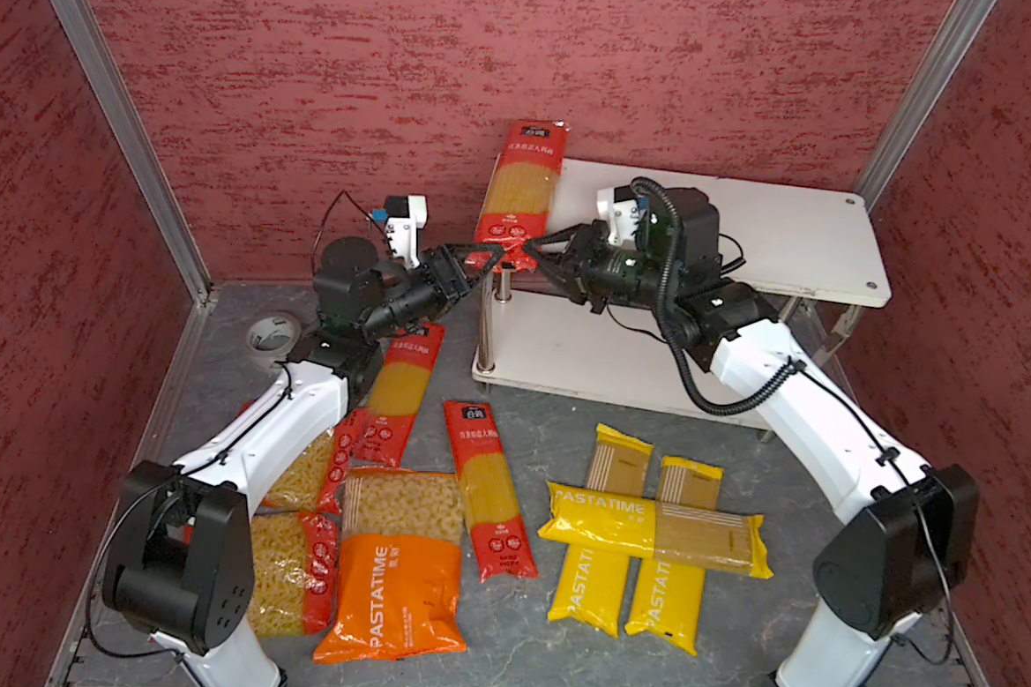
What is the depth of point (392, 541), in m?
0.867
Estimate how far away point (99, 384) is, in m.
0.944
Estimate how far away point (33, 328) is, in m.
0.805
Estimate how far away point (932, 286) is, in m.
0.946
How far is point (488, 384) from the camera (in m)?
1.049
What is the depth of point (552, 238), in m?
0.741
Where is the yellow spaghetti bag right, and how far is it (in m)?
(666, 598), 0.847 m
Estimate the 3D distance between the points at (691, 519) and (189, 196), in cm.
97.1
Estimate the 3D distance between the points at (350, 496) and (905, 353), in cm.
88.6
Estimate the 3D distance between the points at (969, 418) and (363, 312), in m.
0.828
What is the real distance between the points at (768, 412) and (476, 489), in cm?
47.5
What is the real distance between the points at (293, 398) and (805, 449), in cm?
44.2
